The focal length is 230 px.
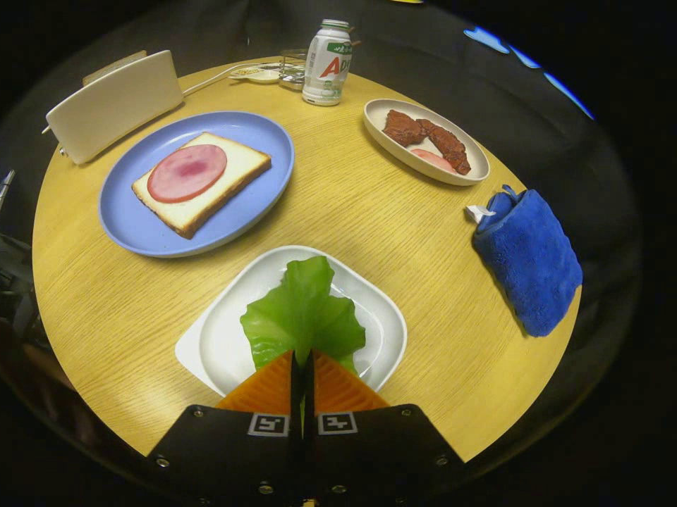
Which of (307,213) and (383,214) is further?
(383,214)

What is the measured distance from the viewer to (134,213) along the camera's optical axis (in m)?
0.157

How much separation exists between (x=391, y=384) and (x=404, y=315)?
7.0 centimetres

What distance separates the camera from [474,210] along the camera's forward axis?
0.256 meters

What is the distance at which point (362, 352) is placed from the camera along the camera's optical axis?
0.549 feet

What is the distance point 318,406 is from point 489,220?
0.289 metres

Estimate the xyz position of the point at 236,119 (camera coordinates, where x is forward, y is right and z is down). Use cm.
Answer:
(21.5, -11.4, -19.1)

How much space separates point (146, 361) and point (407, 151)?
353 millimetres

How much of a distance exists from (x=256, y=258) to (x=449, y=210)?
235 millimetres

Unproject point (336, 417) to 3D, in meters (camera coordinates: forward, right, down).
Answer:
(0.063, 0.003, 0.067)

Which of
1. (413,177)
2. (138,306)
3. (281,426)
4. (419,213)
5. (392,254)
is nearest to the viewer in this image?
(281,426)

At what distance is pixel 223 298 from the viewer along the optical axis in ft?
0.496

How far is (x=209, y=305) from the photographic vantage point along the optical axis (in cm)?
15.4

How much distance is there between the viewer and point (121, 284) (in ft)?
0.444

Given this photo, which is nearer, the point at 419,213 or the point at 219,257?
the point at 219,257

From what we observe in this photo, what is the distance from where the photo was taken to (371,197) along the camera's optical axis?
23.9 centimetres

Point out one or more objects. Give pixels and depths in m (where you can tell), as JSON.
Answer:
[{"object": "white bottle", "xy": [328, 64]}, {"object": "white toaster", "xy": [113, 105]}, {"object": "folded blue cloth", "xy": [530, 264]}, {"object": "round pink ham slice", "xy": [187, 172], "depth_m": 0.170}, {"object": "green lettuce leaf", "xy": [301, 310]}, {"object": "blue plate", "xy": [259, 134], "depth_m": 0.222}]

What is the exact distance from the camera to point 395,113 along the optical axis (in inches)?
12.00
